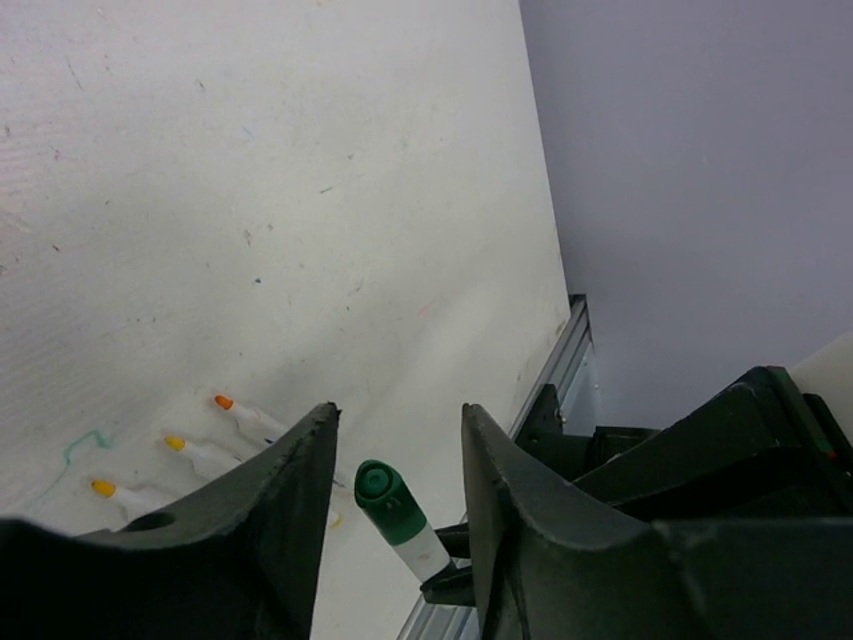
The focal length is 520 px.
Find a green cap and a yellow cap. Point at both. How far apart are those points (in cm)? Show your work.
Green cap: pixel (383, 496), depth ~ 12.7 cm
Yellow cap: pixel (101, 487), depth ~ 17.5 cm
Gap across the image ~ 10.2 cm
Depth gap = 17.5 - 12.7 = 4.8 cm
Total distance = sqrt(gap across the image**2 + depth gap**2) = sqrt(10.2**2 + 4.8**2) = 11.3 cm
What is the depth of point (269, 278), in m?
0.248
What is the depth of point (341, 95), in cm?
29.7
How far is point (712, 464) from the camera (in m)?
0.148
